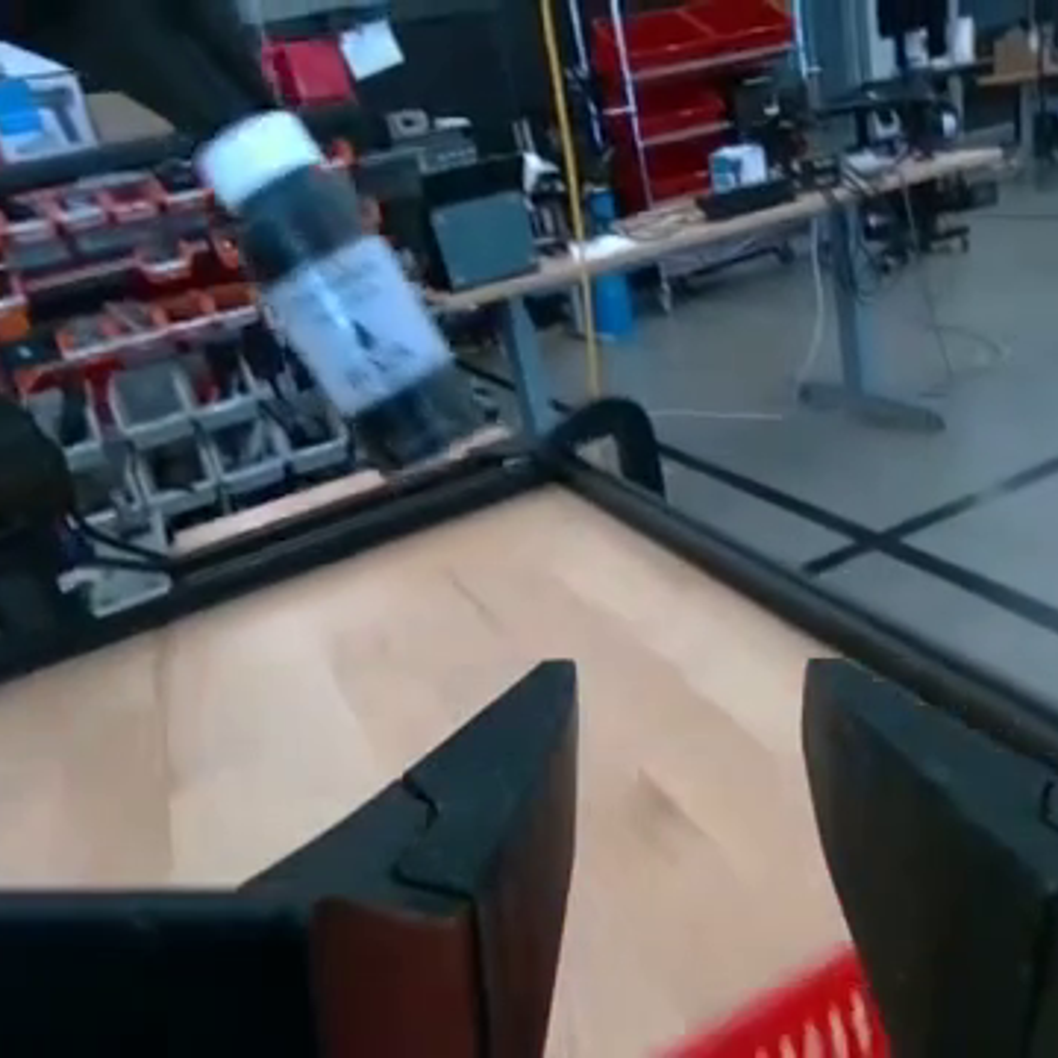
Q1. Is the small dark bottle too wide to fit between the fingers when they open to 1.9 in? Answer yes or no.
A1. no

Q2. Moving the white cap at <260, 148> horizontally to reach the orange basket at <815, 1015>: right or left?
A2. right

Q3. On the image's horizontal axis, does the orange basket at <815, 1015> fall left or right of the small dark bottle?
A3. right

